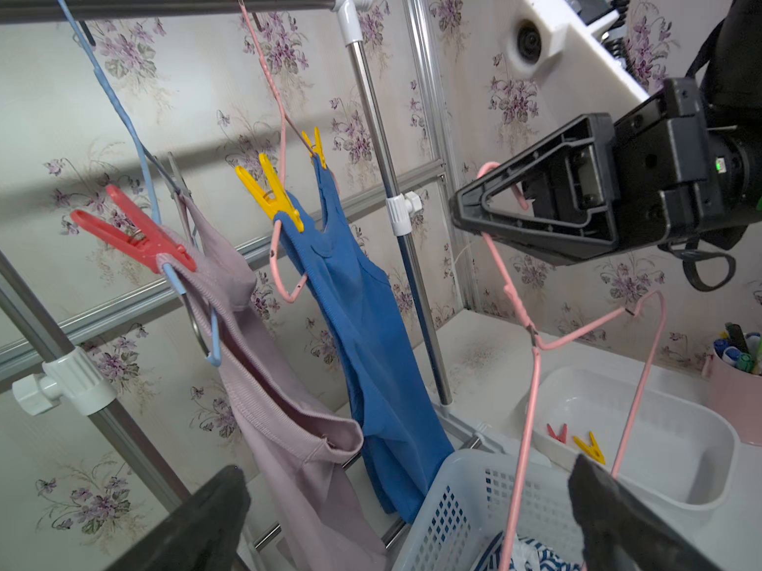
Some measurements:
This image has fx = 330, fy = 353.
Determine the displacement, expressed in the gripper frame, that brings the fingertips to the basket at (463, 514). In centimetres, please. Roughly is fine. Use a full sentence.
The move that takes the tool tip to the basket at (463, 514), in its own frame, is 7 cm right, 36 cm down and 21 cm forward.

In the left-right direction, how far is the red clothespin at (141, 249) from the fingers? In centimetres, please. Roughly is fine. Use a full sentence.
The sideways correction needed to align the end effector with the red clothespin at (141, 249) is 14 cm left.

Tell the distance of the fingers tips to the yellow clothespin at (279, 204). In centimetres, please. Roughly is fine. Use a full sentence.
Measured from the fingertips, the yellow clothespin at (279, 204) is 20 cm away.

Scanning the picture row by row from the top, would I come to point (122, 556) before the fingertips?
No.

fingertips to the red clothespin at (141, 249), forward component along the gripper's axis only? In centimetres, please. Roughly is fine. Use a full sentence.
Projected onto the approach axis, the distance from the fingertips to the red clothespin at (141, 249) comes to 11 cm.

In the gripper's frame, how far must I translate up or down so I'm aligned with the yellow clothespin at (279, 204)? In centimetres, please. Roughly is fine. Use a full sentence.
In the end effector's frame, the vertical correction needed to align with the yellow clothespin at (279, 204) is 3 cm up.

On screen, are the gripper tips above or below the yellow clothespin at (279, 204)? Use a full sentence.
In the image, the gripper tips are below the yellow clothespin at (279, 204).

